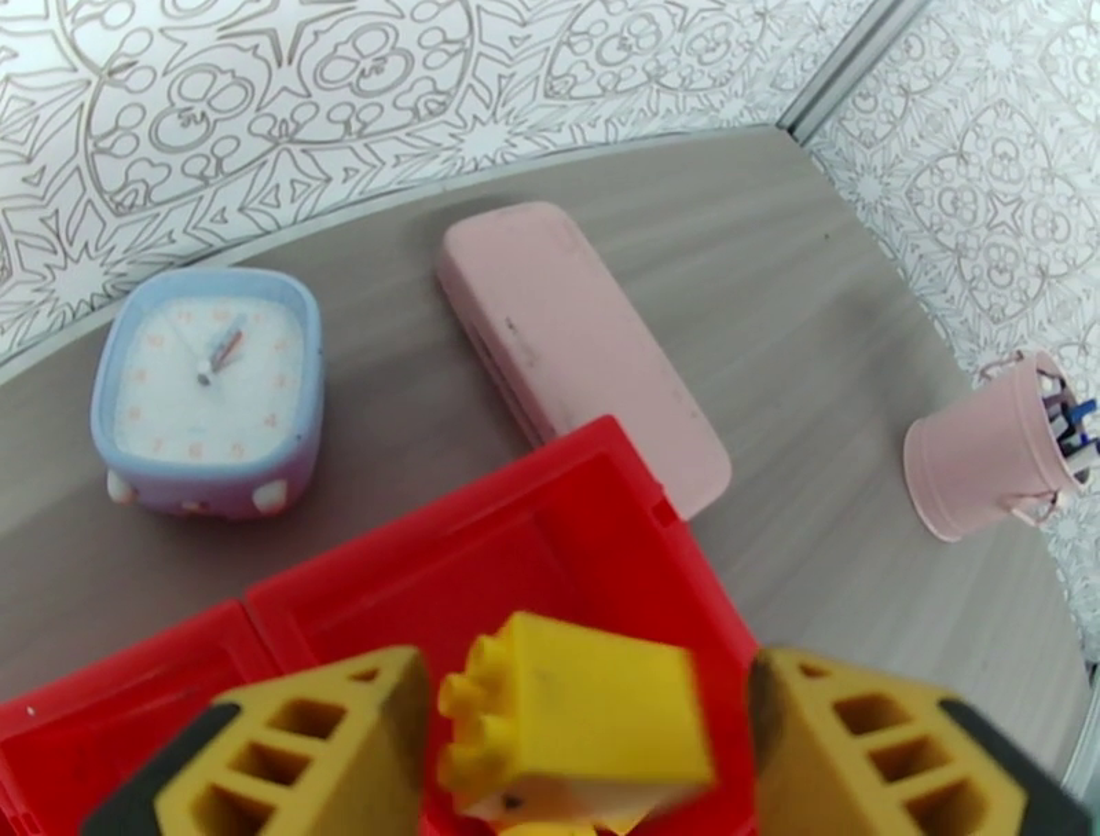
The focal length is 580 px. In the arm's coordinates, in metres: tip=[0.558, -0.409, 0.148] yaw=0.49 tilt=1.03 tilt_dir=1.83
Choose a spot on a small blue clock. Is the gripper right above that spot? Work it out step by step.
Small blue clock: pixel (208, 396)
Spot straight below the gripper: (591, 682)
Gap right in the image ≈ -0.107 m
Gap up in the image ≈ 0.083 m
Image right, in the arm's axes = (cos(yaw), sin(yaw)) = (cos(0.49), sin(0.49)) = (0.882, 0.471)
Image up, in the arm's axes = (-sin(yaw), cos(yaw)) = (-0.471, 0.882)
Move = gap right * image right + gap up * image up = -0.107 * (0.882, 0.471) + 0.083 * (-0.471, 0.882) = (-0.133, 0.023) m
Goal = tip + move = (0.558, -0.409) + (-0.133, 0.023) = (0.425, -0.386) m
Length of the move = sqrt((-0.133)^2 + 0.023^2) = 0.135 m
Lined up (within 0.02 m)? 0.135 >= 0.02, so no
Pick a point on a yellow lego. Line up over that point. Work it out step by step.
Yellow lego: pixel (578, 721)
Spot straight below the gripper: (591, 682)
Gap right in the image ≈ -0.004 m
Gap up in the image ≈ -0.007 m
Image right, in the arm's axes = (cos(yaw), sin(yaw)) = (cos(0.49), sin(0.49)) = (0.882, 0.471)
Image up, in the arm's axes = (-sin(yaw), cos(yaw)) = (-0.471, 0.882)
Move = gap right * image right + gap up * image up = -0.004 * (0.882, 0.471) + (-0.007) * (-0.471, 0.882) = (0.000, -0.008) m
Goal = tip + move = (0.558, -0.409) + (0.000, -0.008) = (0.558, -0.417) m
Length of the move = sqrt(0.000^2 + (-0.008)^2) = 0.008 m
Lined up to begin with (within 0.02 m)? 0.008 < 0.02, so yes
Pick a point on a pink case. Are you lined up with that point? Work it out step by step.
Pink case: pixel (556, 329)
Spot straight below the gripper: (591, 682)
Gap right in the image ≈ 0.024 m, ignoring height (the point only appears left of the landing spot because of the viewpoint)
Gap up in the image ≈ 0.141 m
Image right, in the arm's axes = (cos(yaw), sin(yaw)) = (cos(0.49), sin(0.49)) = (0.882, 0.471)
Image up, in the arm's axes = (-sin(yaw), cos(yaw)) = (-0.471, 0.882)
Move = gap right * image right + gap up * image up = 0.024 * (0.882, 0.471) + 0.141 * (-0.471, 0.882) = (-0.045, 0.136) m
Goal = tip + move = (0.558, -0.409) + (-0.045, 0.136) = (0.513, -0.273) m
Length of the move = sqrt((-0.045)^2 + 0.136^2) = 0.143 m
Lined up (within 0.02 m)? 0.143 >= 0.02, so no
